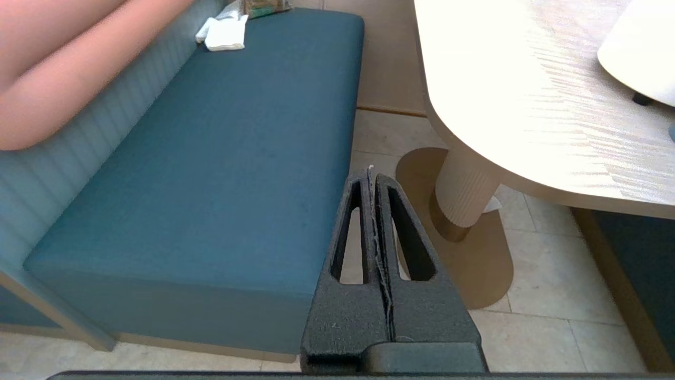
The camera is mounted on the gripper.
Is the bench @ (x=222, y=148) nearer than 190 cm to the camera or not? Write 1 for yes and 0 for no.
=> 1
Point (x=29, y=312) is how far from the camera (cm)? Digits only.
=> 74
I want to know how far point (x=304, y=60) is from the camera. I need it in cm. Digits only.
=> 107
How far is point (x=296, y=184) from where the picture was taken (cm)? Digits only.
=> 72
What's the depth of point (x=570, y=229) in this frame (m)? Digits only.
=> 1.27
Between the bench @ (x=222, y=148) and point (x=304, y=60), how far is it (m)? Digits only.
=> 0.46
